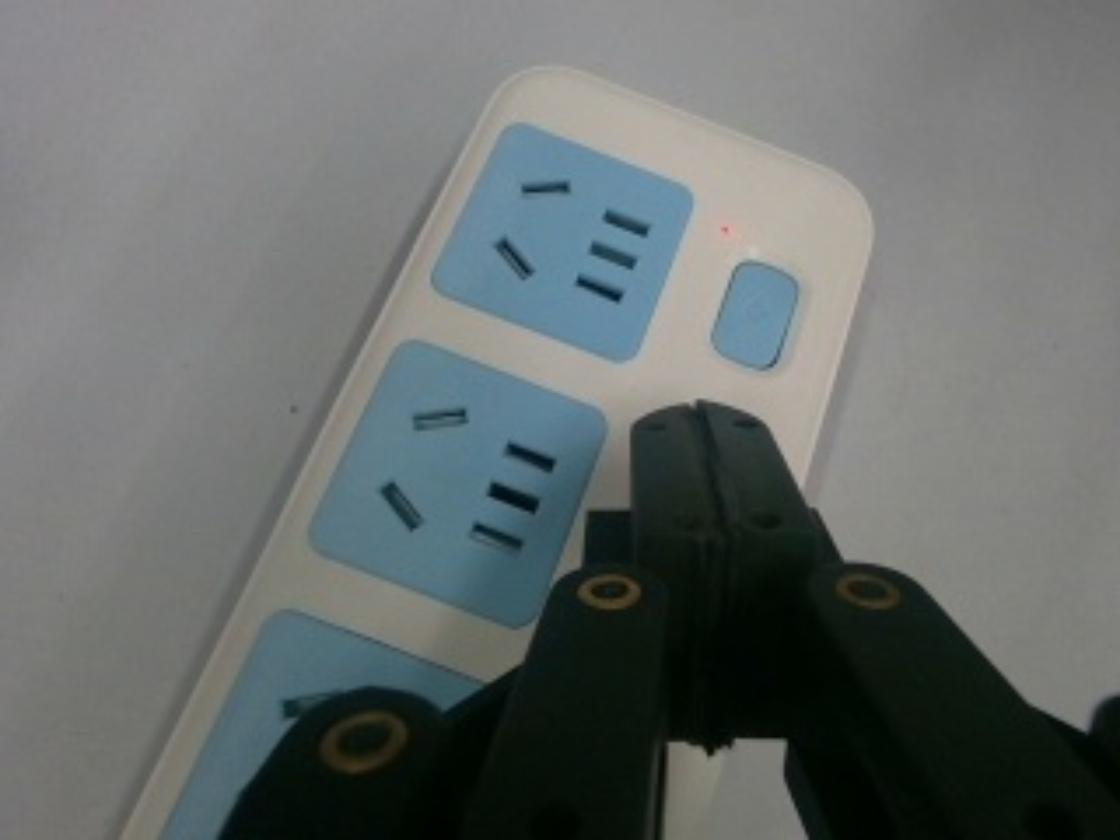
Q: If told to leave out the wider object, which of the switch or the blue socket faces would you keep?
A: the switch
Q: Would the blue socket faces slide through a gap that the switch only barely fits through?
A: no
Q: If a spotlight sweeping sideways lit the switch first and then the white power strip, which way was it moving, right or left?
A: left
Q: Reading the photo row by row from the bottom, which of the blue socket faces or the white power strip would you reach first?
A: the white power strip
